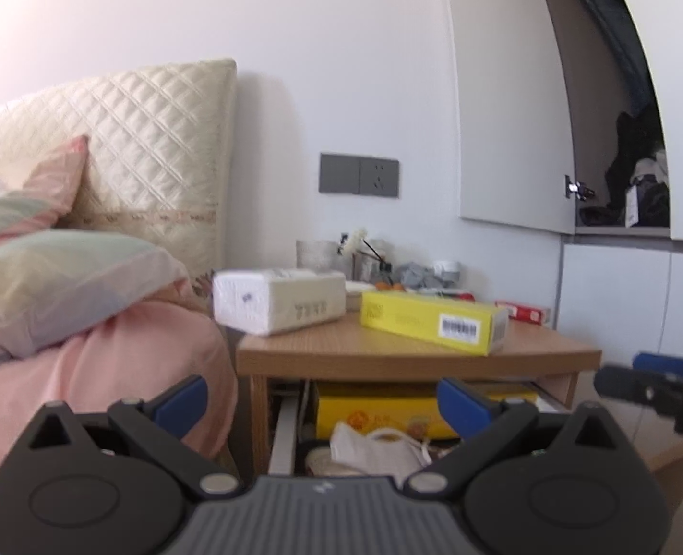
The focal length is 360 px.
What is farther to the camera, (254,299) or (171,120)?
(171,120)

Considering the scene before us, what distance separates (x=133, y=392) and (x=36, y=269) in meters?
0.158

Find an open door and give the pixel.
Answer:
(511, 121)

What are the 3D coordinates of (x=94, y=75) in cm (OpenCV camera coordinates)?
(-60.6, -51.9, 61.7)

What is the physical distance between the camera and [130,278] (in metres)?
0.352

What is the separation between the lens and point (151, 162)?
0.545m

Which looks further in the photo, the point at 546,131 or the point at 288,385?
the point at 546,131

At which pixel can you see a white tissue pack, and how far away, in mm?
[276, 301], 331 mm

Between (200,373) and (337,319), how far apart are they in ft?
0.606

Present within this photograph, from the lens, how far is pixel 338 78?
70.0 centimetres

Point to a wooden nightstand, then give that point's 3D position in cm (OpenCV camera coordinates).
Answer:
(377, 351), at (3.1, 6.5, 30.6)

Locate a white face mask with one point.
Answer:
(372, 450)

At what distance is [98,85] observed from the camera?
0.528 m

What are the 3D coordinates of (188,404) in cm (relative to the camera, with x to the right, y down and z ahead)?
(-5.4, 4.4, 11.1)

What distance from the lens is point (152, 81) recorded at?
54.5 cm

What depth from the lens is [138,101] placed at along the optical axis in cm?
53.7

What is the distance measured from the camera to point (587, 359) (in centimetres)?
31.9

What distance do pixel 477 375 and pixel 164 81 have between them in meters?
0.705

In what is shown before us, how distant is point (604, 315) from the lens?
63.0 centimetres

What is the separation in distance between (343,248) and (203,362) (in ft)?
1.092

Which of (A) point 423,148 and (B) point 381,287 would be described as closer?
(B) point 381,287

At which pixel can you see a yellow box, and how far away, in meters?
[377, 409], 0.331 meters
